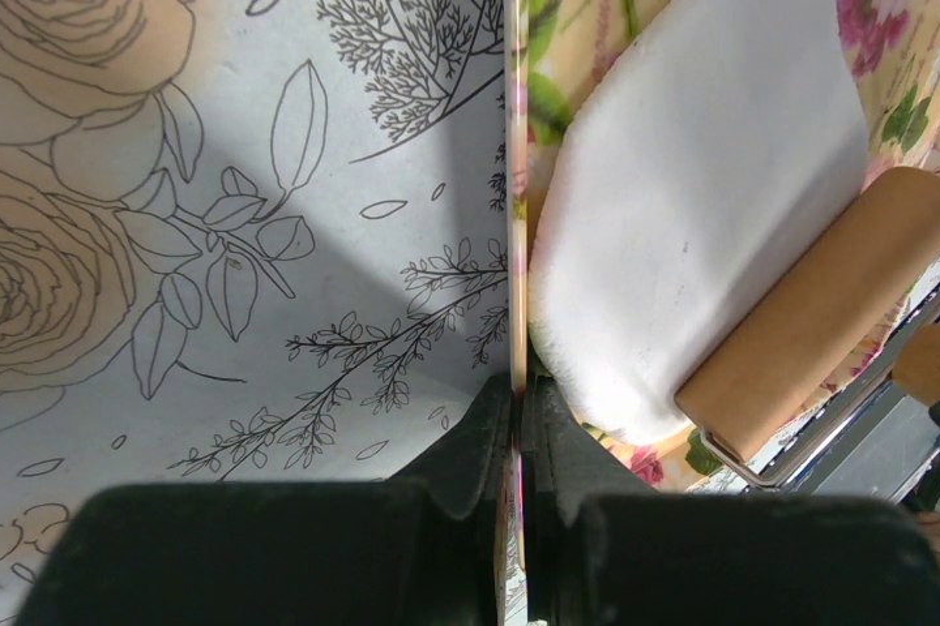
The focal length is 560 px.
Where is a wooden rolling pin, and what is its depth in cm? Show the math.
Position in the image: (798, 333)
Edge pixels: (787, 271), (861, 339)
Size in the image = sqrt((861 - 787)**2 + (339 - 271)**2) = 100 px
Real size ~ 3.1 cm
Distance = focal length * real size / size in the image = 560 * 3.1 / 100 = 17.4 cm
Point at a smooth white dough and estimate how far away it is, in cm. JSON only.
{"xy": [709, 170], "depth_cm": 13.7}
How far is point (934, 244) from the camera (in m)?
0.17
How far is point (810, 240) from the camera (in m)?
0.18
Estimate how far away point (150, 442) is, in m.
0.10
